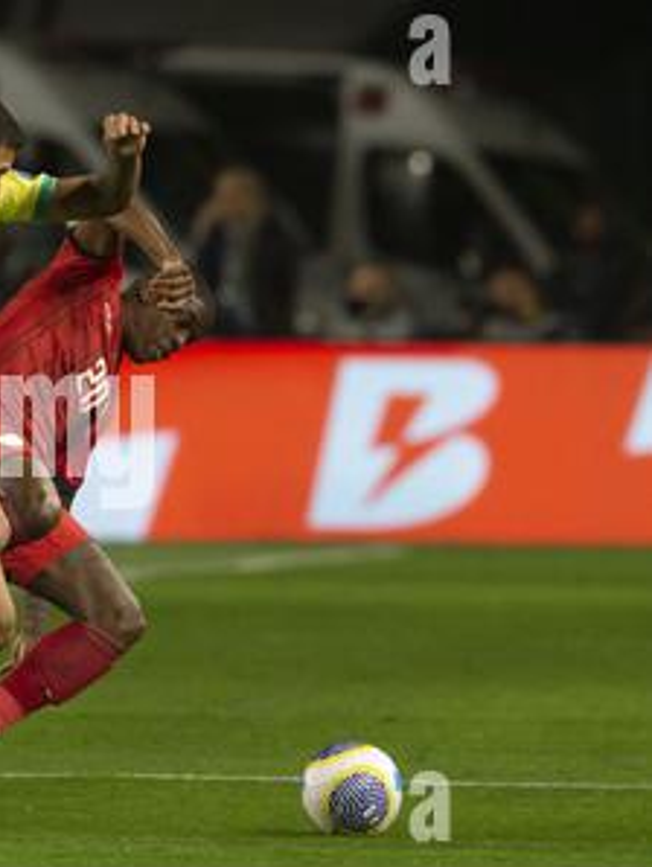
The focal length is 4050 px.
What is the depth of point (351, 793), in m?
11.609
